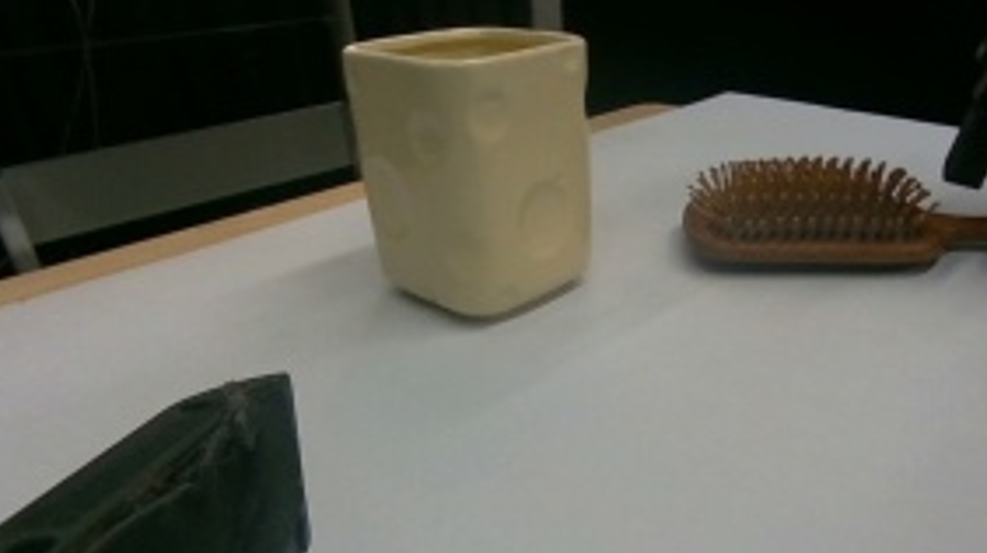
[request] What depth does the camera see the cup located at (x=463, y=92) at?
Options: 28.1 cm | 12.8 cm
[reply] 28.1 cm
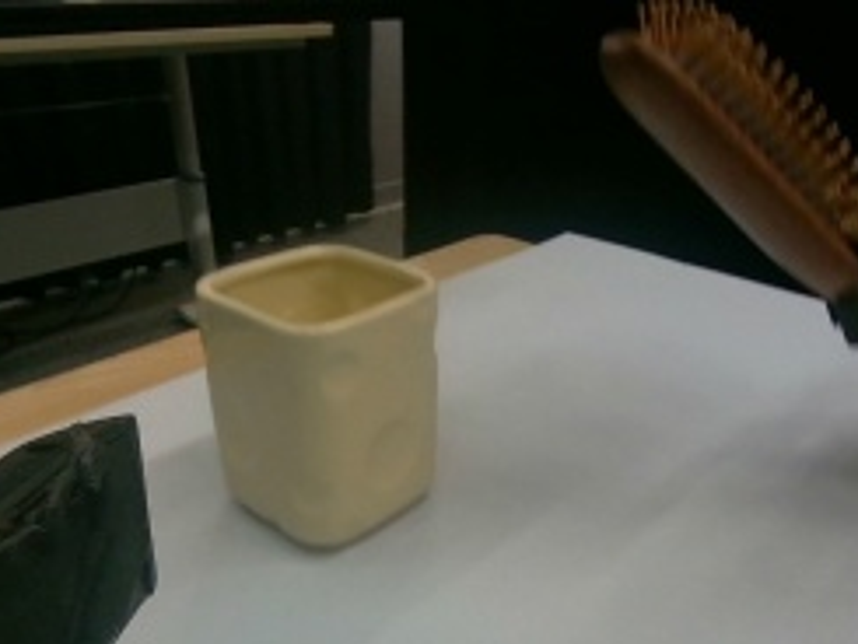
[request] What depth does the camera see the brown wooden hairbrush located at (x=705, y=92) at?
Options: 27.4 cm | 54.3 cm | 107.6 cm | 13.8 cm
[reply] 27.4 cm
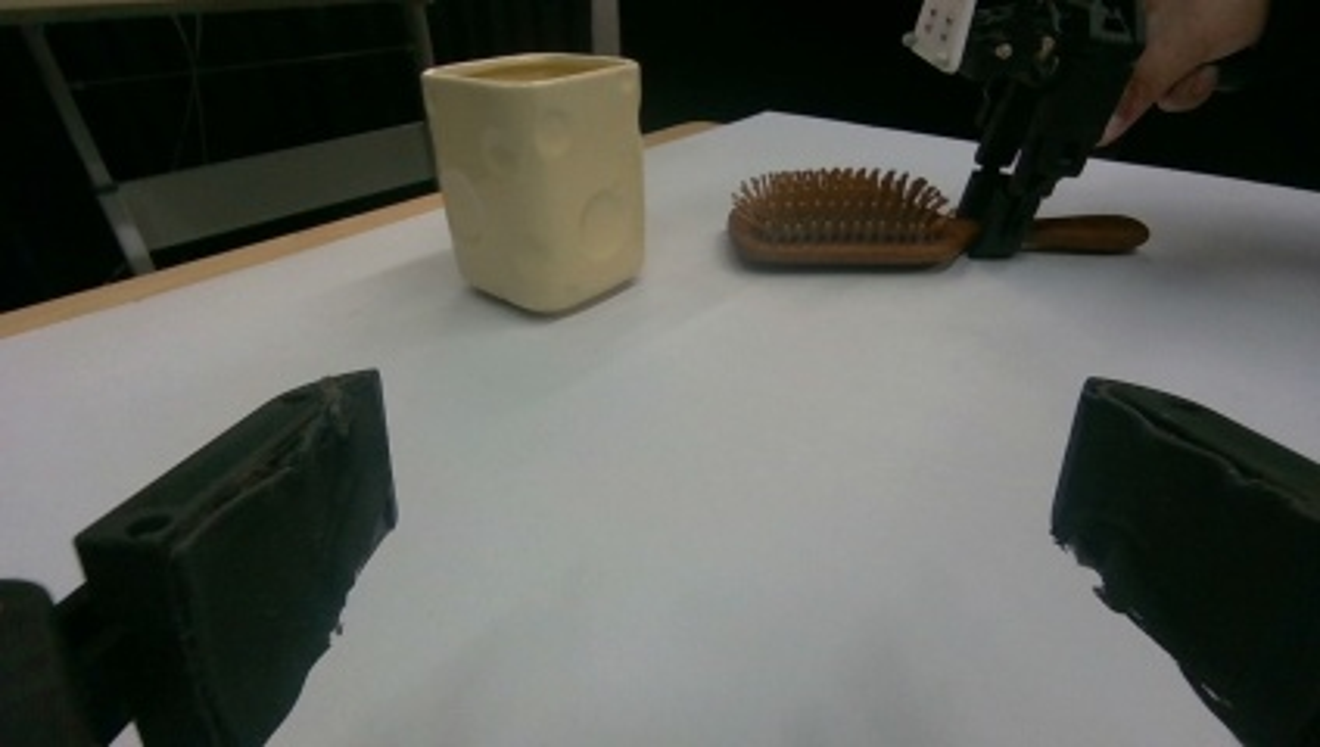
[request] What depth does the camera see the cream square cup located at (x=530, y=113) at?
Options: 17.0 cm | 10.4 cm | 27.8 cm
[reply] 27.8 cm
